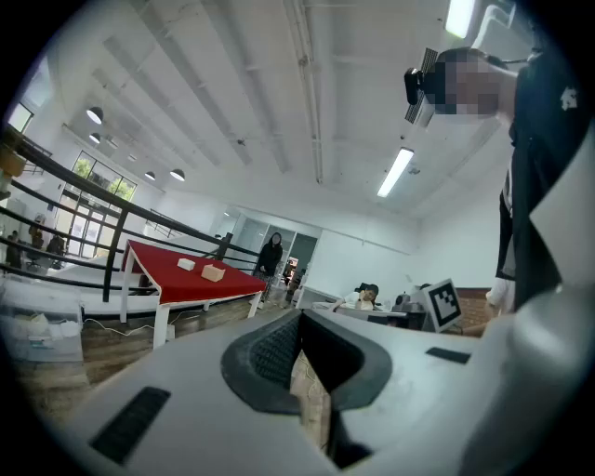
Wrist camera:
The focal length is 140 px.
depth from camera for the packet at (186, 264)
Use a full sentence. The distance from the camera to the packet at (186, 264) is 84.8 cm.
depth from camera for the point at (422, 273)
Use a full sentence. The distance from the camera to the point at (422, 273) is 255.7 cm.
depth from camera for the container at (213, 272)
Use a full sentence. The distance from the camera to the container at (213, 272) is 89.6 cm.
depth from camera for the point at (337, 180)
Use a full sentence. The distance from the camera to the point at (337, 180) is 363.1 cm.
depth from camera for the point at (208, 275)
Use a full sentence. The distance from the camera to the point at (208, 275) is 88.3 cm.
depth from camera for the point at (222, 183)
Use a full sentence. The distance from the camera to the point at (222, 183) is 469.1 cm.
